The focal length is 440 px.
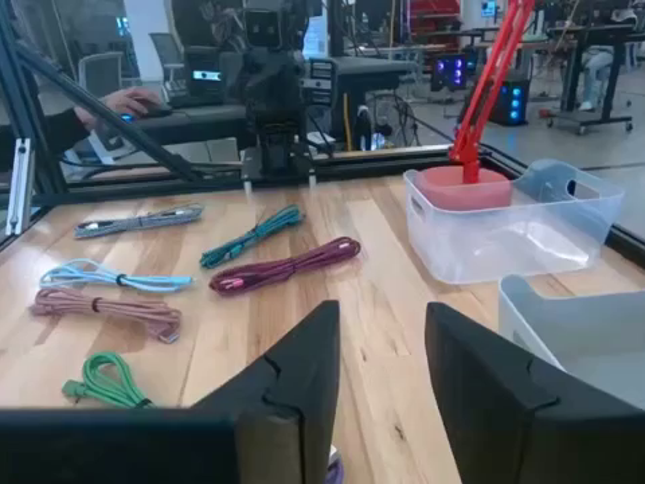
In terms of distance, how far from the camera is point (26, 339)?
0.40 metres

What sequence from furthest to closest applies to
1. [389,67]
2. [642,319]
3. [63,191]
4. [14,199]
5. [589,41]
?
[589,41], [389,67], [63,191], [14,199], [642,319]

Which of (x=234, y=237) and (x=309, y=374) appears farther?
(x=234, y=237)

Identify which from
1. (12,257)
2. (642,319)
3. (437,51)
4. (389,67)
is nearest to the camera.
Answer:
(642,319)

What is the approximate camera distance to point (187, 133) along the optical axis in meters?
1.04

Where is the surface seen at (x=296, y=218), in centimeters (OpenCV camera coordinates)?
(-3.5, -3.2, 59.3)

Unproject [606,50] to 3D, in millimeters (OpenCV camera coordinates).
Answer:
(3155, -2125, 4642)

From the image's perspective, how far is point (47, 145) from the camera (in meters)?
0.69

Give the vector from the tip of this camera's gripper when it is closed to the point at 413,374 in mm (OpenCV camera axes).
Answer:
(53, 81, 215)

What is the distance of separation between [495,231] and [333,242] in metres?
0.17

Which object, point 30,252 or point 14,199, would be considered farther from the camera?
point 14,199

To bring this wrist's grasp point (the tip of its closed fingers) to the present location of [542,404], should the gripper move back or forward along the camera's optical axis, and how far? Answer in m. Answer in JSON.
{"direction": "back", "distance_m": 0.051}

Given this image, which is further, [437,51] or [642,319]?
[437,51]

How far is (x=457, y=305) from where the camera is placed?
39.8cm

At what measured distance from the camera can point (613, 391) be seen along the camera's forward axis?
11.50 inches

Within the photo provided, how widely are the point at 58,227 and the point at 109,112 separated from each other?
0.19 m

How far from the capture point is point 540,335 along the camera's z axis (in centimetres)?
30.8

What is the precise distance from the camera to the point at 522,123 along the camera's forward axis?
5099mm

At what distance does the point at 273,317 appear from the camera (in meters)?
0.40

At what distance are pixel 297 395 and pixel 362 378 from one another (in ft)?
0.91

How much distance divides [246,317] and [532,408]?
36.6 centimetres

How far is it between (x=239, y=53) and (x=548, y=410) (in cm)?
54.1

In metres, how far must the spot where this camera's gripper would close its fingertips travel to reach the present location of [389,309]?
0.30

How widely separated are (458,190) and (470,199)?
2.3cm

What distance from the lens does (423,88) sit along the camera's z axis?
5.61 meters

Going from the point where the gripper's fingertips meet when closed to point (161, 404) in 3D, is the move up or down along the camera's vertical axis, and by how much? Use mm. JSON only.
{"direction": "down", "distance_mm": 97}

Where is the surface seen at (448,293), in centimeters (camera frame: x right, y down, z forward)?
(12.3, 5.0, 41.8)
